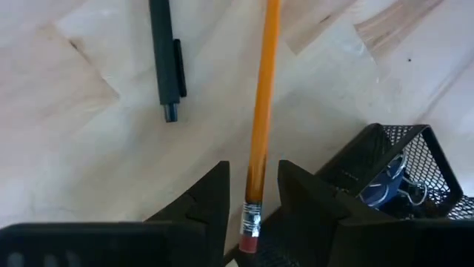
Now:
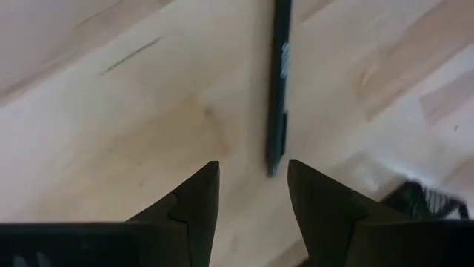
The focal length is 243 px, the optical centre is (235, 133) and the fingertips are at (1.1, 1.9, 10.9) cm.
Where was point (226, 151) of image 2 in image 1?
[108, 95]
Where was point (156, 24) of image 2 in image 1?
out of view
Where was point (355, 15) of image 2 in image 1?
out of view
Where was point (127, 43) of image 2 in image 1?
out of view
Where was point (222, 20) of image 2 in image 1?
out of view
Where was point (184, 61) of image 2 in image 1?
out of view
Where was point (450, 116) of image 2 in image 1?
[401, 46]
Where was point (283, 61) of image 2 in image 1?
out of view
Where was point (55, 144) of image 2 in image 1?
out of view
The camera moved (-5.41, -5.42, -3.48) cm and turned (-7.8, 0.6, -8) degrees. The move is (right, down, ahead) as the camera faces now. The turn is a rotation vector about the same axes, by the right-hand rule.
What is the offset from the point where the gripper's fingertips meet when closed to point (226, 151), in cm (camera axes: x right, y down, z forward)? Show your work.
In image 1: (108, 95)
Lens distortion: small
Without the rotation = (108, 95) rotated by (7.8, -0.6, 8) degrees = (109, 41)
Shift in x = 109 - 226 = -117 px
Pixels from centre = 109 - 235 = -126 px
Depth = (focal length × move right - pixels from centre × move ahead) / shift = (243 × (-5.41) - (-126) × (-3.48)) / (-117) = (-1314.63 - 438.48) / (-117) = -1753.11 / (-117) = 15.0 cm
Right of the camera = (x - centre x) × depth / focal length = (226 - 235) × 15.0 / 243 = -0.6 cm
Down from the camera = (y - centre y) × depth / focal length = (151 - 133) × 15.0 / 243 = 1.1 cm
From the fingertips = (right, down, depth) - fingertips = (-0.6, 1.1, 15.0) - (1.1, 1.9, 10.9) = (-1.7, -0.8, 4.1) cm
Between the fingers? no
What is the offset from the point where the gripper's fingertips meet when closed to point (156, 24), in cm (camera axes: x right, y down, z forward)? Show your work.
In image 1: out of view, so can't triangulate
Depth by eye ≈ 12.2 cm
Right of the camera = (x - centre x) × depth / focal length = (156 - 235) × 12.2 / 243 = -4.0 cm
Down from the camera = (y - centre y) × depth / focal length = (24 - 133) × 12.2 / 243 = -5.5 cm
From the fingertips = (right, down, depth) - fingertips = (-4.0, -5.5, 12.2) - (1.1, 1.9, 10.9) = (-5.1, -7.4, 1.3) cm
Between the fingers? no
